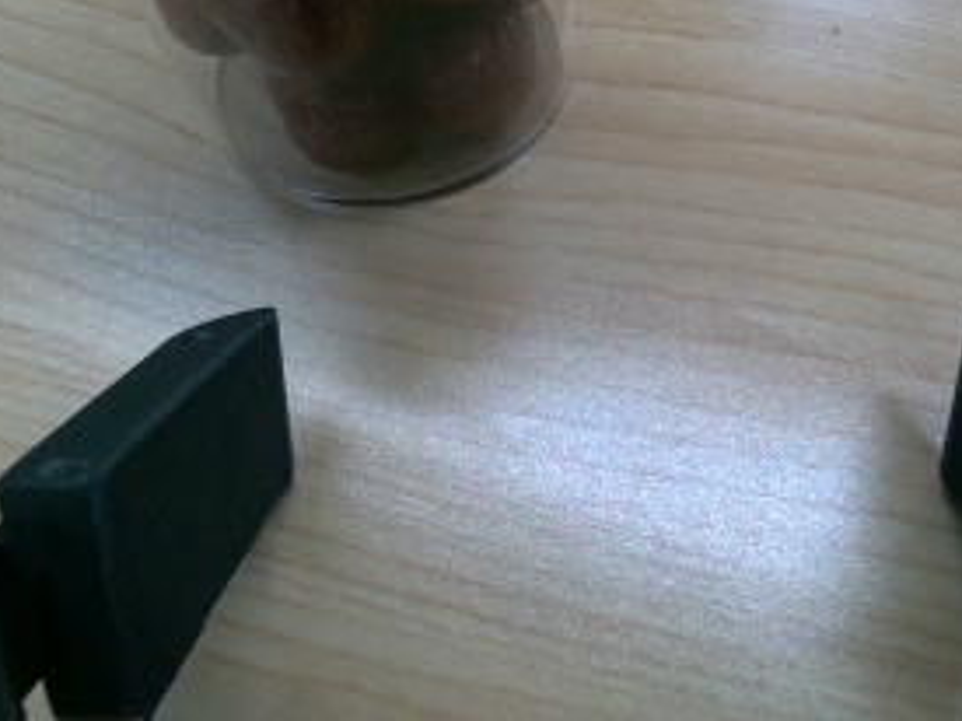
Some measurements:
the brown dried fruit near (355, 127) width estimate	1.9 cm
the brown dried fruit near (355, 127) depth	10.7 cm
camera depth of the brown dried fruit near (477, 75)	10.7 cm
